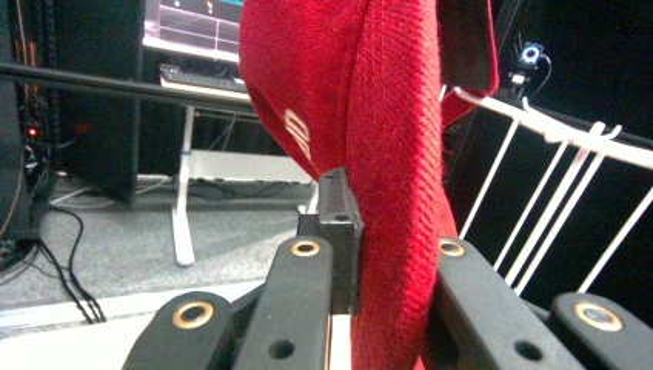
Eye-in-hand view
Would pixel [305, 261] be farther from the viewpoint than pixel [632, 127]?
No
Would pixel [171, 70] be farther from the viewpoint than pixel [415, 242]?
Yes
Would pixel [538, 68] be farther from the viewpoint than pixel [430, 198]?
Yes
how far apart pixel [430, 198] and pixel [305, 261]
3 centimetres
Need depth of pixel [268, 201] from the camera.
205 centimetres
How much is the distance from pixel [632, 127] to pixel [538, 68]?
40 centimetres
